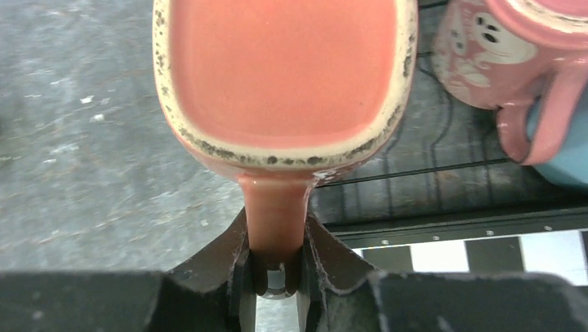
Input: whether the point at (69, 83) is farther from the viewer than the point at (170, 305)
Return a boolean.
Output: true
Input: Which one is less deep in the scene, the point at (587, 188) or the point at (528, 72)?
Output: The point at (528, 72) is the nearer one.
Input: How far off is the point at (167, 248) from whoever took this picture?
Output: The point at (167, 248) sits about 13.0 in away.
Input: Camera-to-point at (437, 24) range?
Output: That's 11.0 in.
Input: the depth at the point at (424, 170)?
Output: Approximately 10.7 in.
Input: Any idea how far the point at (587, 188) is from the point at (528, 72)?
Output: I'd say 3.8 in.
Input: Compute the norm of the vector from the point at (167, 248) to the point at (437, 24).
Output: Roughly 11.9 in.
